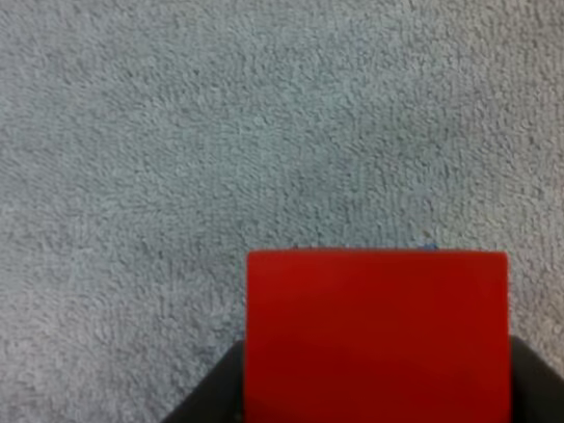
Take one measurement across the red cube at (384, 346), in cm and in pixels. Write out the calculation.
True size ≈ 3.8 cm
Edge pixels: (245, 346), (509, 346)
Size in pixels = 509 − 245 = 264 px
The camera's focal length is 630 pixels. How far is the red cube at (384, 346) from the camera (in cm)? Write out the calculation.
Depth = focal length × true size / size in pixels = 630 × 3.8 / 264 = 9.1 cm
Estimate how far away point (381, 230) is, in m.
0.179
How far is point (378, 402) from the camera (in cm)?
9.0
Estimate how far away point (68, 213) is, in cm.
17.8
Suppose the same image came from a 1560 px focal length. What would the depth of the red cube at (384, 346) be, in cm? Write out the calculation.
Depth = focal length × true size / size in pixels = 1560 × 3.8 / 264 = 22.5 cm
